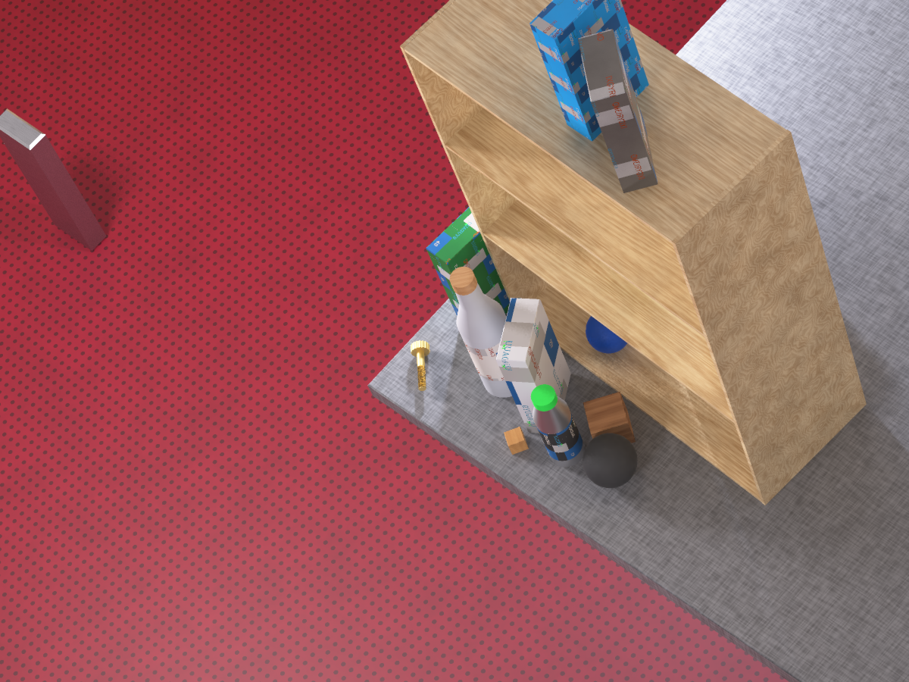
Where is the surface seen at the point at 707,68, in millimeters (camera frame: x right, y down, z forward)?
(331, -356, 4244)

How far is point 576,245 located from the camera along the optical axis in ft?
12.818

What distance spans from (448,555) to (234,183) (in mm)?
847

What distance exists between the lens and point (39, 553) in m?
5.121

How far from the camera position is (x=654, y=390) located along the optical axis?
13.100 ft

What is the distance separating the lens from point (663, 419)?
3.968 metres

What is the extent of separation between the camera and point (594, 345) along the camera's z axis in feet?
13.161

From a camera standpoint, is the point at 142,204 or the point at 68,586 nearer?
the point at 68,586

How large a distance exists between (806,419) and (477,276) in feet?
1.531

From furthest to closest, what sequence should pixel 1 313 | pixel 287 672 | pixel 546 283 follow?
pixel 1 313 → pixel 287 672 → pixel 546 283

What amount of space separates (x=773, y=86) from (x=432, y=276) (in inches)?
44.64

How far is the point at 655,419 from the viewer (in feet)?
13.027

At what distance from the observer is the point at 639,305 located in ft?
12.592

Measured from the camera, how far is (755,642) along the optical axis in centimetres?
378.1

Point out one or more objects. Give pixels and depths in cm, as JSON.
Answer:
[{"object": "bottle", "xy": [480, 329], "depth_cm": 392.7}]

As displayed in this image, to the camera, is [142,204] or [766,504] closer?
[766,504]

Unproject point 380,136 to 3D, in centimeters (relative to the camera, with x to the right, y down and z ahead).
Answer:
(-12.3, -34.1, 539.8)

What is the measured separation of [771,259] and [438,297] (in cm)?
166.8
